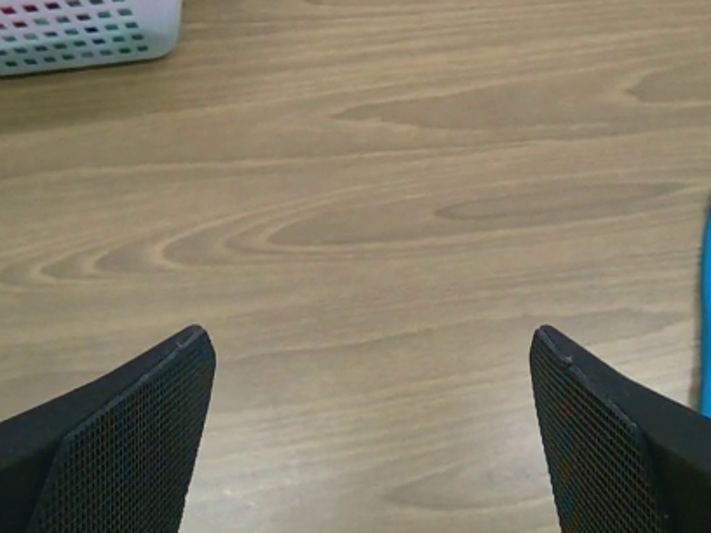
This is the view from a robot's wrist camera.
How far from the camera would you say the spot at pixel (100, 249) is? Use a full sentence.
The camera's distance to the spot at pixel (100, 249) comes out to 37.6 centimetres.
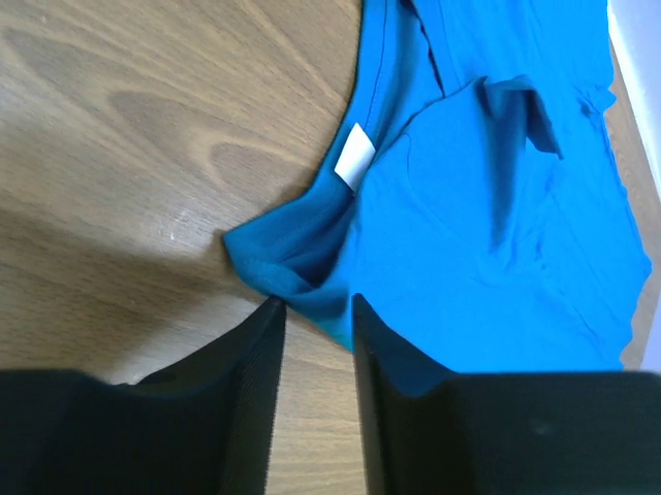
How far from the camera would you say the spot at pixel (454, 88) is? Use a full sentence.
The camera's distance to the spot at pixel (454, 88) comes out to 22.7 centimetres.
